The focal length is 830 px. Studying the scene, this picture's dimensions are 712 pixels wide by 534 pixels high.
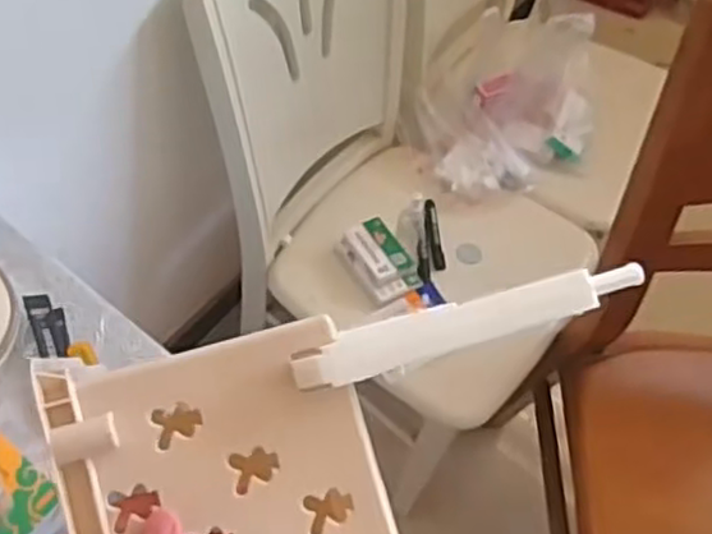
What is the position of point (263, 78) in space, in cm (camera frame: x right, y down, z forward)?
(-12.5, -25.5, 110.7)

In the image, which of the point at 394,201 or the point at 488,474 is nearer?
the point at 394,201

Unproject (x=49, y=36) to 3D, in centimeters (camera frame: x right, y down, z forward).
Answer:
(-38.1, -28.7, 97.8)

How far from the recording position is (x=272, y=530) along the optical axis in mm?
333

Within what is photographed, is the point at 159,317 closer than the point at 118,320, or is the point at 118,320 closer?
the point at 118,320

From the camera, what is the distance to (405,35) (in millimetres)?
1328

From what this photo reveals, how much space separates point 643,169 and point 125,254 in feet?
2.252

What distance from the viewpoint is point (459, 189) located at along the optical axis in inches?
54.98

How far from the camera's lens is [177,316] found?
4.409 feet

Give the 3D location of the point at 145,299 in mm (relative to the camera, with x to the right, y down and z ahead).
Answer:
(-328, 51, 1262)

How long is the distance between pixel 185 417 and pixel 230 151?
32.11 inches

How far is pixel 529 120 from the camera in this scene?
1454 millimetres

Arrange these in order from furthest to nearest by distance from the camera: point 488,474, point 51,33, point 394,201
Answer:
point 488,474 > point 394,201 > point 51,33

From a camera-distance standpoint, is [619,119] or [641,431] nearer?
[641,431]

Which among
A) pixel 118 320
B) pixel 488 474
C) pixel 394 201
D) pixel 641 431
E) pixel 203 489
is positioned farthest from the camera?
pixel 488 474

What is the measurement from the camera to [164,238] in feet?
4.019

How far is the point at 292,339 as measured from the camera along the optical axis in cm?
34.3

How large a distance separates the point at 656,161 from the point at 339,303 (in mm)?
500

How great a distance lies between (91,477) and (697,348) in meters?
1.175

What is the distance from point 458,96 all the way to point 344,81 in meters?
0.250

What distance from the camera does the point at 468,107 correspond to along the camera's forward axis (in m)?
1.424

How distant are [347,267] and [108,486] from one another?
0.993 metres

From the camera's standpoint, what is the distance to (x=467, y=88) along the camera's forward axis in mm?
1437
